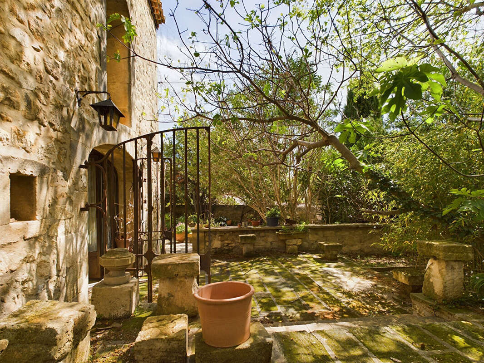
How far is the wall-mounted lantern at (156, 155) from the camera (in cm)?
515.6
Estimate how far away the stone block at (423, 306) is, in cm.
318.8
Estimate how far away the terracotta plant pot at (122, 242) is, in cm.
479.7
